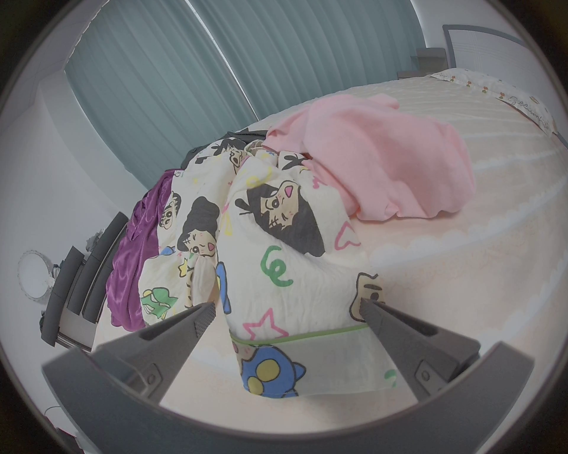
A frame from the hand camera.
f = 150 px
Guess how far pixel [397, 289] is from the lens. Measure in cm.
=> 7.6 cm.
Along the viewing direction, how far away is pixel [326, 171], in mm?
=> 99 mm.
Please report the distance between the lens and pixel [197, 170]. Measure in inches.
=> 6.2 in.
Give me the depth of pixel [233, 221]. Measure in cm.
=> 8.9 cm.
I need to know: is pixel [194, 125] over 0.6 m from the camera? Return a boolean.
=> True
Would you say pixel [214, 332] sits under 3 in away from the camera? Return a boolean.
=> False
